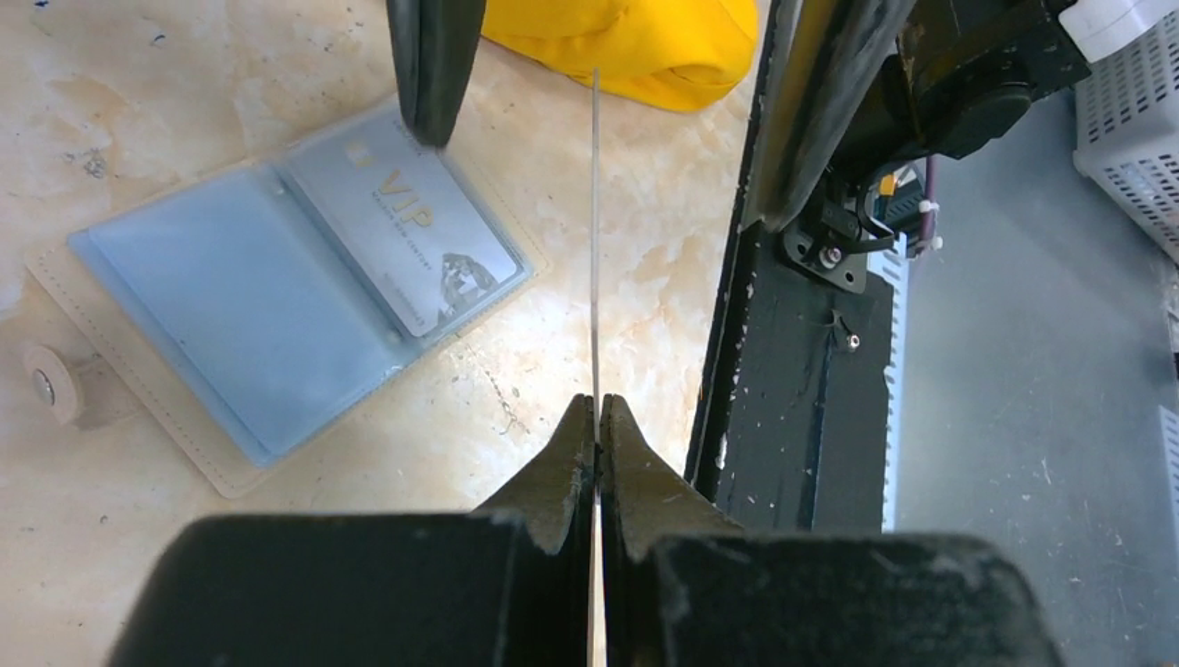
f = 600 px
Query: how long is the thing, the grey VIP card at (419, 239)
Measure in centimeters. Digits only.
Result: 9.2
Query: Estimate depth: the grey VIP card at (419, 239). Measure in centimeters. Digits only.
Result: 24.5
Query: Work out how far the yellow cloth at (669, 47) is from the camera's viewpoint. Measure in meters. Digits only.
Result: 0.270
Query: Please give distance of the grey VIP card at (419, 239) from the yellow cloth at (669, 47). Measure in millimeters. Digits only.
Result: 141
